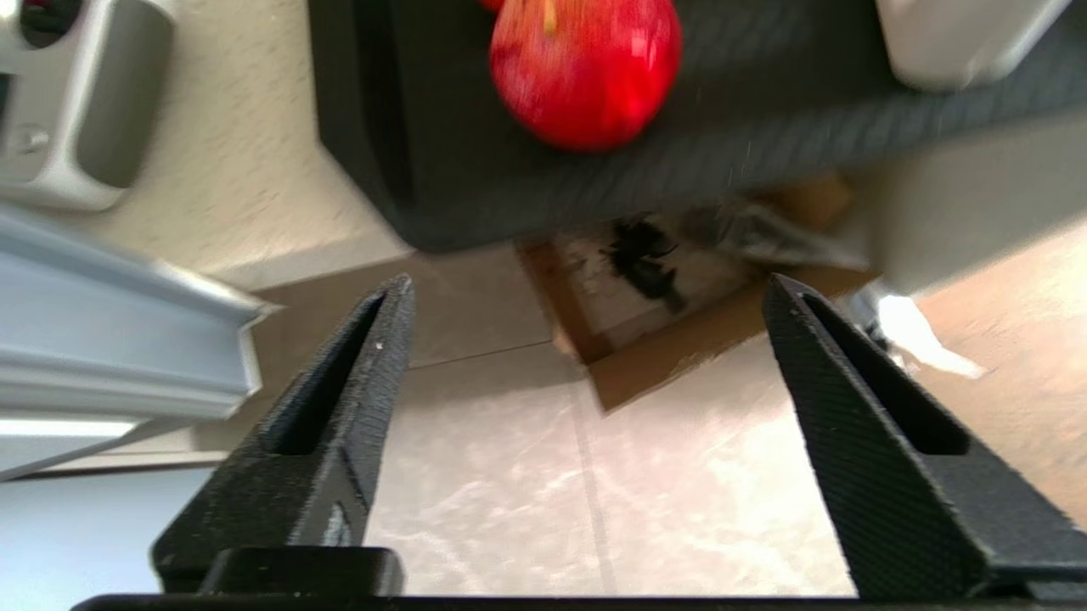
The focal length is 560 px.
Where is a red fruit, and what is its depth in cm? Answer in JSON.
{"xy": [587, 53], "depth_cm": 21.2}
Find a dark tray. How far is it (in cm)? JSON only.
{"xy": [791, 107], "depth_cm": 26.5}
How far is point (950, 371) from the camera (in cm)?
101.6
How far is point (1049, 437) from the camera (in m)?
0.978
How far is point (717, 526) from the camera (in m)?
1.030
